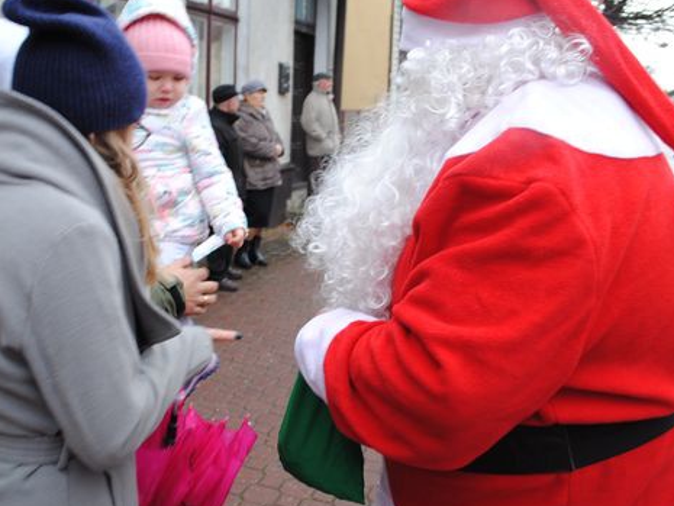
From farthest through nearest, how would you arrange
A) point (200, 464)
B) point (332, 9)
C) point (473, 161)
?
point (332, 9)
point (200, 464)
point (473, 161)

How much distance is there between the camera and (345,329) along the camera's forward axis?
1.48 metres

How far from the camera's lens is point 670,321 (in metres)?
1.42

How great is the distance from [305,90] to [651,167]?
1067 centimetres

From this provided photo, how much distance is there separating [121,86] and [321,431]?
830mm

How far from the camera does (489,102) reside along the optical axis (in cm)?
148

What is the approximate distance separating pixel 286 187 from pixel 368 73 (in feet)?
16.6

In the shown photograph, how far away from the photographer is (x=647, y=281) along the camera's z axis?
137 cm

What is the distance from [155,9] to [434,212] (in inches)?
71.3

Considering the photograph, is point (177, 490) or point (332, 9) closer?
point (177, 490)

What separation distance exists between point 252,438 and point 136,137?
156 centimetres

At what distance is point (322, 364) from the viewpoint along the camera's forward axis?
4.78 feet

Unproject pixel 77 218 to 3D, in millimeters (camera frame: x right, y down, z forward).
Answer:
(-441, -59, 1267)

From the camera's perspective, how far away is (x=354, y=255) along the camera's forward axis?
160cm

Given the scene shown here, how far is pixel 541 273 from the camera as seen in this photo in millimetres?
1217

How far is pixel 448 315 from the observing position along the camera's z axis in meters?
1.26

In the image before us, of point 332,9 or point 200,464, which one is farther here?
point 332,9

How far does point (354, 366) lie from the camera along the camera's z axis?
1.39m

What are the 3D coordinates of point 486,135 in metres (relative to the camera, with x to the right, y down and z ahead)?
(0.26, -0.21, 1.35)

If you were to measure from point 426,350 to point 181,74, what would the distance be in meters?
1.94

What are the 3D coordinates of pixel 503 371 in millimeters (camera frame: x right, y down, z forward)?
(264, 189, 1227)

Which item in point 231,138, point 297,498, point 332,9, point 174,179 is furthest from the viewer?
point 332,9

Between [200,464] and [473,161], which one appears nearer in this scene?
[473,161]
